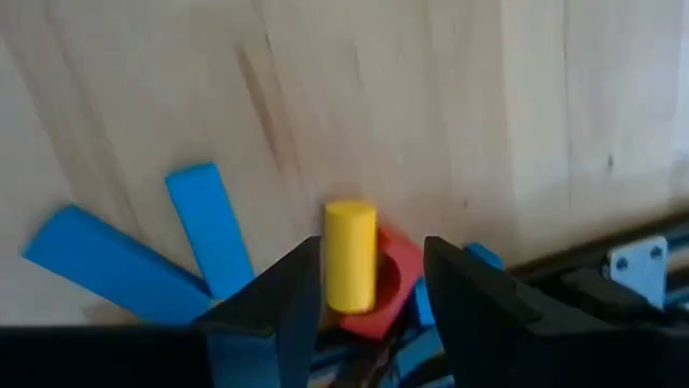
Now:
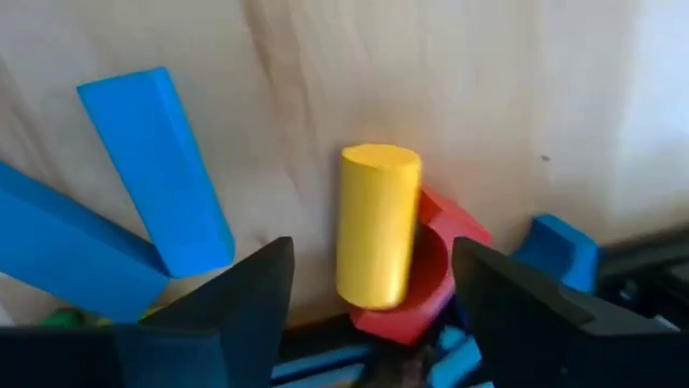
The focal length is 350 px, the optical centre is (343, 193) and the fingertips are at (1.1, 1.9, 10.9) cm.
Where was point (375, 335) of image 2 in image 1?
[356, 334]
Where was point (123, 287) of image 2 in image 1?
[182, 307]
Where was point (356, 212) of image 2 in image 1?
[337, 246]
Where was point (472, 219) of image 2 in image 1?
[416, 247]
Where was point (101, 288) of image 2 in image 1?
[168, 308]
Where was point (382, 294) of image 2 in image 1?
[359, 302]
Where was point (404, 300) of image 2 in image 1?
[373, 306]
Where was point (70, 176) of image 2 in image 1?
[149, 231]
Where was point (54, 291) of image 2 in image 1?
[133, 309]
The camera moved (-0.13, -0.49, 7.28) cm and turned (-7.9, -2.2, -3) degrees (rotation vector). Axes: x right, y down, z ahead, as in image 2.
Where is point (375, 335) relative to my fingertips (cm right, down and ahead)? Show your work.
Match in image 1: (356, 334)
Lens distortion: small
Corrected for the turn = (356, 334) rotated by (7.9, 2.2, 3) degrees = (363, 282)
Shift in y = 282 - 335 = -53 px
Pixels from centre = 282 - 193 = 89 px
Depth = (focal length * move down - pixels from centre * move ahead) / shift = (350 * (-0.49) - 89 * 7.28) / (-53) = (-171.5 - 647.92) / (-53) = -819.42 / (-53) = 15.5 cm
Right of the camera = (x - centre x) * depth / focal length = (375 - 343) * 15.5 / 350 = 1.4 cm
Down from the camera = (y - centre y) * depth / focal length = (335 - 193) * 15.5 / 350 = 6.3 cm
Offset = (right, down, depth) - fingertips = (1.4, 6.3, 15.5) - (1.1, 1.9, 10.9) = (0.3, 4.4, 4.6) cm
Between the fingers? no
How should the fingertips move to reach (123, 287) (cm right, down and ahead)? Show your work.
Match in image 1: (182, 307)
Lens distortion: small
Corrected for the turn = (182, 307) rotated by (7.9, 2.2, 3) degrees = (199, 247)
Shift in x = 199 - 123 = 76 px
Pixels from centre = 199 - 343 = -144 px
Depth = (focal length * move right - pixels from centre * move ahead) / shift = (350 * (-0.13) - (-144) * 7.28) / 76 = (-45.5 - (-1048.32)) / 76 = 1002.82 / 76 = 13.2 cm
Right of the camera = (x - centre x) * depth / focal length = (123 - 343) * 13.2 / 350 = -8.3 cm
Down from the camera = (y - centre y) * depth / focal length = (287 - 193) * 13.2 / 350 = 3.5 cm
Offset = (right, down, depth) - fingertips = (-8.3, 3.5, 13.2) - (1.1, 1.9, 10.9) = (-9.4, 1.6, 2.3) cm
Between the fingers? no
